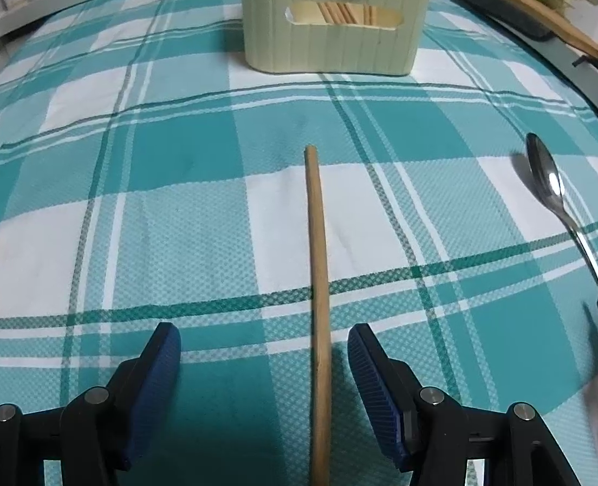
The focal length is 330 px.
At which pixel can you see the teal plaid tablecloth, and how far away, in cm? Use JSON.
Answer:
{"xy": [47, 221], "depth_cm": 16.2}

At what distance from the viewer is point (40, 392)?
4.30 inches

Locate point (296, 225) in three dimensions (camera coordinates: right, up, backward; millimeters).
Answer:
(-1, 9, -171)

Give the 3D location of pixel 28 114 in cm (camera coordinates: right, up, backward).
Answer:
(-25.5, 12.7, -22.5)

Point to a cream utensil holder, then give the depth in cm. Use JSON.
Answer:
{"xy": [331, 20], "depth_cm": 22.0}

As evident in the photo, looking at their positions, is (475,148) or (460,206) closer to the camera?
(460,206)

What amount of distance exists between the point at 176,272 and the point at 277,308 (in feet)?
0.168

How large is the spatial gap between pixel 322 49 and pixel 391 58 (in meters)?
0.063

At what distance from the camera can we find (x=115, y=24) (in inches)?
13.55

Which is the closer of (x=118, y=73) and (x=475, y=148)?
(x=475, y=148)

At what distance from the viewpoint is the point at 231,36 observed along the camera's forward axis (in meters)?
0.300

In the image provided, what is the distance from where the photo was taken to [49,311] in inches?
5.21

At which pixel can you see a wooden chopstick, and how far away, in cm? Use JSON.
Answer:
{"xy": [317, 296], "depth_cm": 14.9}

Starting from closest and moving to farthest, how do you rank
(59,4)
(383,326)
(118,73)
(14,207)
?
(383,326)
(14,207)
(118,73)
(59,4)

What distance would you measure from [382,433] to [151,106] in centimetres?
25.4

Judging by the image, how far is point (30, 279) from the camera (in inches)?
5.51

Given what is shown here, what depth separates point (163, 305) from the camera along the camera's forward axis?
0.464 ft

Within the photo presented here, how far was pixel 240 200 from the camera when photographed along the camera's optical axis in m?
0.178

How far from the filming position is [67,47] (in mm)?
312

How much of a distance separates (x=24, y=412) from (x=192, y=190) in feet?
0.494
